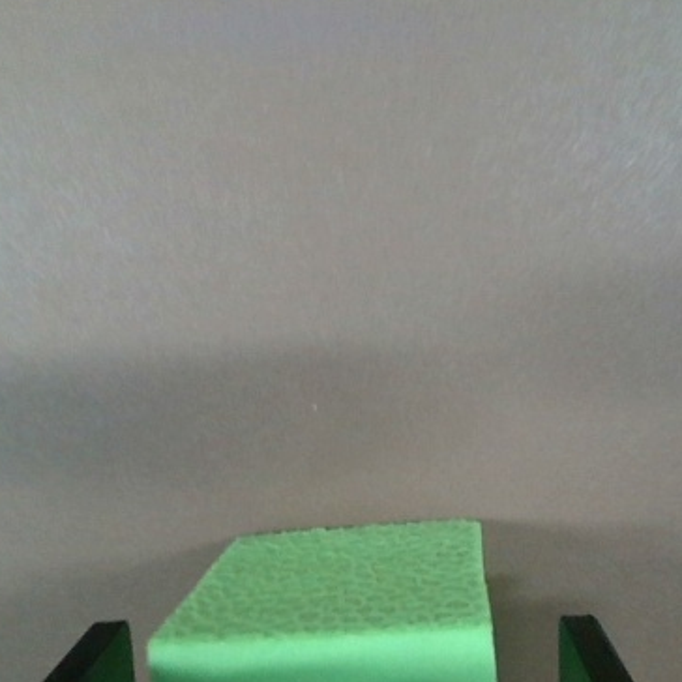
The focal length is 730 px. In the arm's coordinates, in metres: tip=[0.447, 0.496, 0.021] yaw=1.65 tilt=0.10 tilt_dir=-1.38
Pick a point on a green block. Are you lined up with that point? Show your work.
Green block: pixel (323, 671)
Where the gripper would land: (348, 628)
Offset right in the picture ≈ 0.002 m
Offset up in the picture ≈ 0.013 m (measured parallel to the ground, though from here the point appears below the landing spot)
Picture right, in the arm's axes = (cos(yaw), sin(yaw)) = (cos(1.65), sin(1.65)) = (-0.079, 0.997)
Picture up, in the arm's axes = (-sin(yaw), cos(yaw)) = (-0.997, -0.079)
Move = offset right * picture right + offset up * picture up = 0.002 * (-0.079, 0.997) + 0.013 * (-0.997, -0.079) = (-0.013, 0.001) m
New position = tip + move = (0.447, 0.496) + (-0.013, 0.001) = (0.434, 0.497) m
Distance to move = sqrt((-0.013)^2 + 0.001^2) = 0.013 m
Lined up (within 0.02 m)? 0.013 < 0.02, so yes
